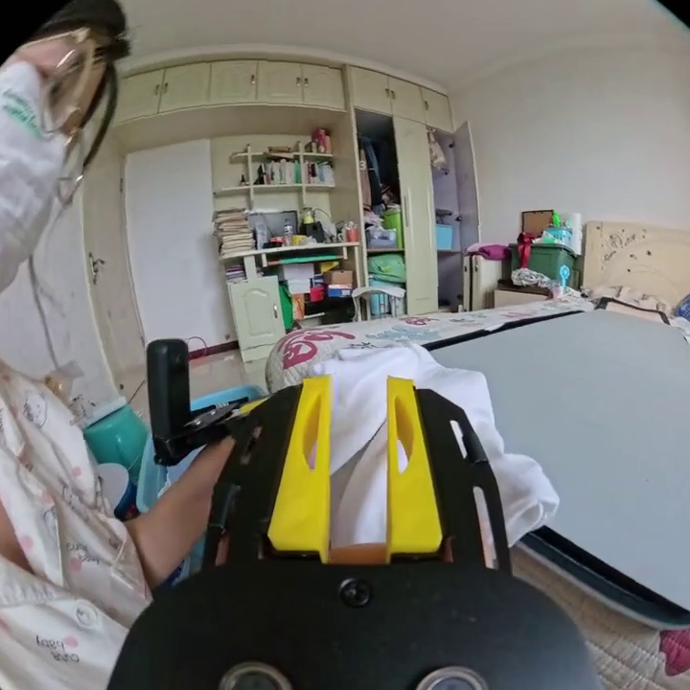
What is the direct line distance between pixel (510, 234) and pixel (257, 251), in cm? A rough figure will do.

around 317 centimeters

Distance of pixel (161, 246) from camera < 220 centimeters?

no

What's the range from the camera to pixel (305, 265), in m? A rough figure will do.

around 3.41 meters

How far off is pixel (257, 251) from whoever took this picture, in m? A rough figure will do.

around 2.78 meters

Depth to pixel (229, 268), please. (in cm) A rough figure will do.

around 287 centimeters

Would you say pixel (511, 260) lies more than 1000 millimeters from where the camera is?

yes

